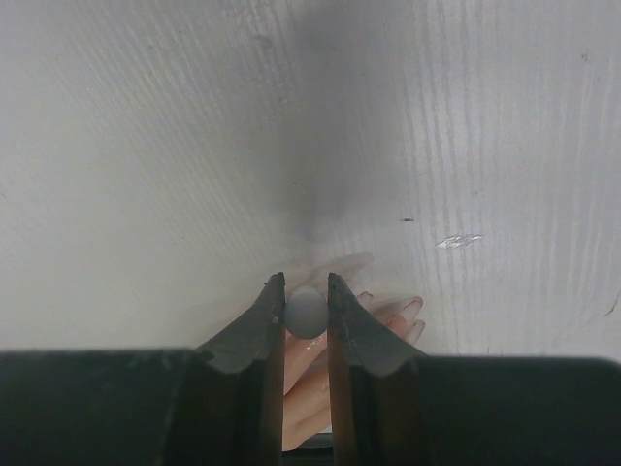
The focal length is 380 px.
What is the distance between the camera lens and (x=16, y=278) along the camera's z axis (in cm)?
20.7

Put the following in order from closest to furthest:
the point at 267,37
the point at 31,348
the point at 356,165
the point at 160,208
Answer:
the point at 267,37 < the point at 356,165 < the point at 160,208 < the point at 31,348

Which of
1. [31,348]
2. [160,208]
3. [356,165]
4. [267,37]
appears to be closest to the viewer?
[267,37]

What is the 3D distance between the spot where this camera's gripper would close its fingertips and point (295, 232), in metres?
0.025

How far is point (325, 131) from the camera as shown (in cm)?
13.4

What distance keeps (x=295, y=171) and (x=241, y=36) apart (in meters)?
0.049

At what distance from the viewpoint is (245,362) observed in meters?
0.069

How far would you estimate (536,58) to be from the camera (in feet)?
0.366

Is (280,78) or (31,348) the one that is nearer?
(280,78)

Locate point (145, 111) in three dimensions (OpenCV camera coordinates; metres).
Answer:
(-0.061, -0.046, 0.137)

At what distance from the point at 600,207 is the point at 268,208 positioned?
0.126 metres

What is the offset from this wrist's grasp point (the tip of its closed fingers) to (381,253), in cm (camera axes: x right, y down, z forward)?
(3.2, -1.1, 1.6)

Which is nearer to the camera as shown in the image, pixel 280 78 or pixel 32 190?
pixel 280 78

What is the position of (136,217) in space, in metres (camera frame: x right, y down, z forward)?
(-0.079, -0.009, 0.169)

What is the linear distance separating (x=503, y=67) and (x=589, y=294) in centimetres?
11.2

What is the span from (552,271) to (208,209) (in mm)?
149

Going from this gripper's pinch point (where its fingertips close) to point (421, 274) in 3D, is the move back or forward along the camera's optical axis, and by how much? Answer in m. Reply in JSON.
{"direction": "forward", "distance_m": 0.020}

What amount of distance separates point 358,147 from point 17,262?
0.620 feet

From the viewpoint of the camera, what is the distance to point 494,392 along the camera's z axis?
0.032 m

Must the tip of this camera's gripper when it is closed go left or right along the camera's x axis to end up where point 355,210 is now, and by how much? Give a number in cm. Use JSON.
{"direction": "right", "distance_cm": 1.9}

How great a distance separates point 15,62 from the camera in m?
0.131

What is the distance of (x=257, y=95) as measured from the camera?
128 mm

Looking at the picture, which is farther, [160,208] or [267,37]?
[160,208]

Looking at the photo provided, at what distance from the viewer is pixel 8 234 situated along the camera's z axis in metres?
0.186

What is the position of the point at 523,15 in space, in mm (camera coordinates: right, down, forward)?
(60, -63, 105)

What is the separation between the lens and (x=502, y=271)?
16.3cm

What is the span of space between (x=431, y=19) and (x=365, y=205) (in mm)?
67
